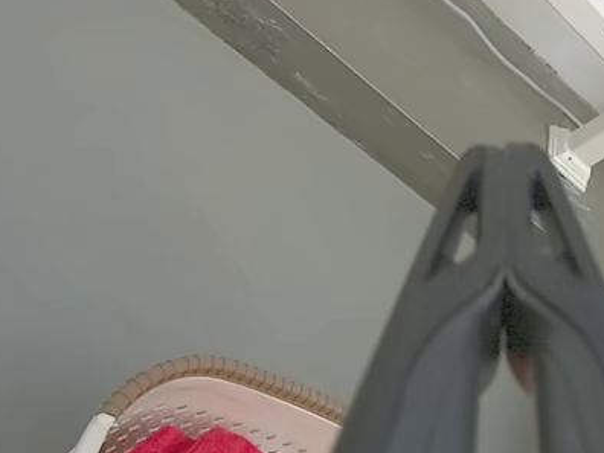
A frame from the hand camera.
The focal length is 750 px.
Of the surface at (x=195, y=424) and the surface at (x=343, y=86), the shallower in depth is the surface at (x=195, y=424).
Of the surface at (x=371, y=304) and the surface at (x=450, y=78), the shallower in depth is the surface at (x=371, y=304).
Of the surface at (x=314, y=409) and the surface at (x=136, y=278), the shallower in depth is the surface at (x=314, y=409).
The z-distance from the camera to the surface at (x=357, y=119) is 77 centimeters.
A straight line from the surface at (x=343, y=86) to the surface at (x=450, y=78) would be 16 centimeters long.
